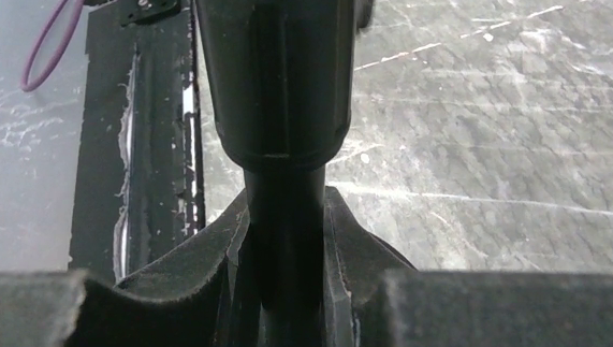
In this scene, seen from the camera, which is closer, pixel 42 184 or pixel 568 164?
pixel 568 164

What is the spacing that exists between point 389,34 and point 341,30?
340mm

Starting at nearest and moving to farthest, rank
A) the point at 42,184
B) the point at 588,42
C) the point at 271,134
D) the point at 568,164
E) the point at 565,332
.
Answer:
1. the point at 565,332
2. the point at 271,134
3. the point at 568,164
4. the point at 588,42
5. the point at 42,184

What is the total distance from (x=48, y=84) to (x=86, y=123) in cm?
8.8

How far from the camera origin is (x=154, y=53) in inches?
18.34

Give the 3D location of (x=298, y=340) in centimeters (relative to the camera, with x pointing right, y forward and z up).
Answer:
(-0.2, 12.7, -4.4)

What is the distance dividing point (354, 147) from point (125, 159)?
0.207m

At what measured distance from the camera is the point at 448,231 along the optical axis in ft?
1.036

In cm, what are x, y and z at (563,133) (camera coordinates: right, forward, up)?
(17.9, 32.0, 2.8)

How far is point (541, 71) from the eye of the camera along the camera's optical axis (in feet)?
1.125

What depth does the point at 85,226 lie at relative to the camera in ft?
1.305

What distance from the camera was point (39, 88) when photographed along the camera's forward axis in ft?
1.613

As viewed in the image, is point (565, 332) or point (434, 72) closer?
point (565, 332)

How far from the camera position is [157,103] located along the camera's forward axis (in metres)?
0.437

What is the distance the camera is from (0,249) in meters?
0.416

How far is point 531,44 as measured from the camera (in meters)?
0.354

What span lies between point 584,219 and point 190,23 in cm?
39.2

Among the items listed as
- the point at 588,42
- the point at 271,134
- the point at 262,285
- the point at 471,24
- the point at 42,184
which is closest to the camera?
the point at 271,134

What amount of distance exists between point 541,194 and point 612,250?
0.051 meters

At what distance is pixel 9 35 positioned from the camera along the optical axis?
549 millimetres

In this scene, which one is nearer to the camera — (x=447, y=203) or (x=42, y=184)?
(x=447, y=203)

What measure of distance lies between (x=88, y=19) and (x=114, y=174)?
0.218 m

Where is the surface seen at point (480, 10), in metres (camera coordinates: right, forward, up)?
(0.147, 0.380, 0.137)
